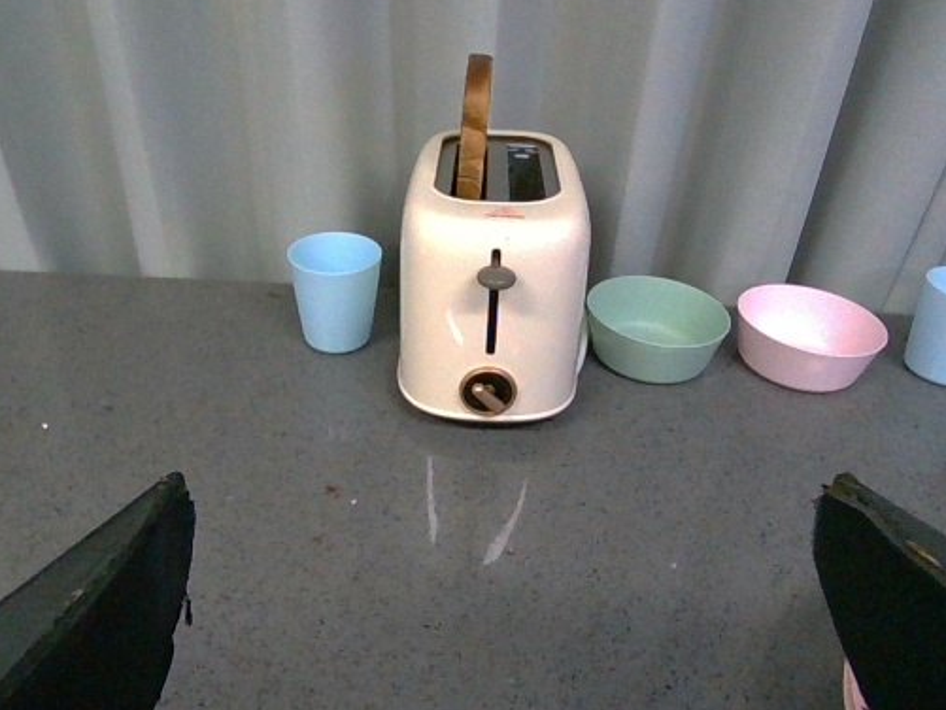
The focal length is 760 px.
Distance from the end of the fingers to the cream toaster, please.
about 38.2 centimetres

